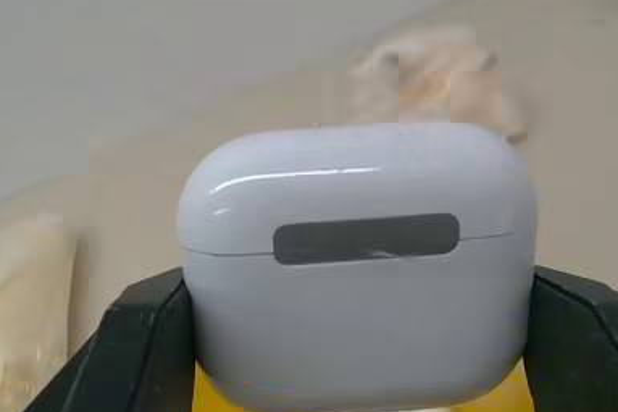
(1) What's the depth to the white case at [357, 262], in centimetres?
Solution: 8.4
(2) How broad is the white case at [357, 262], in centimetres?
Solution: 4.7
